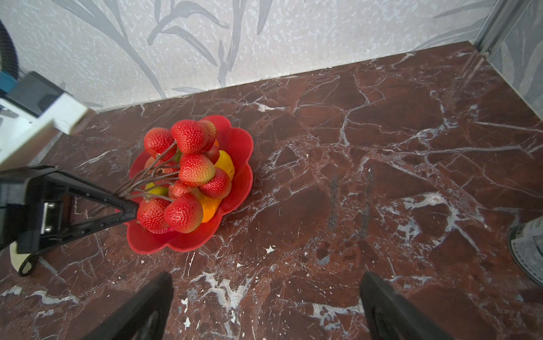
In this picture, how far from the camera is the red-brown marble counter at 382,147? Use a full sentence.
In camera coordinates, the red-brown marble counter at 382,147 has a depth of 0.324 meters.
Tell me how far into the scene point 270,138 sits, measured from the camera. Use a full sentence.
The camera sees point 270,138 at a depth of 0.391 meters.
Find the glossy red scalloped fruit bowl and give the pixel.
242,138
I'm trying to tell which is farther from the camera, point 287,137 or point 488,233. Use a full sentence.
Comparing point 287,137 with point 488,233, the object at greater depth is point 287,137.
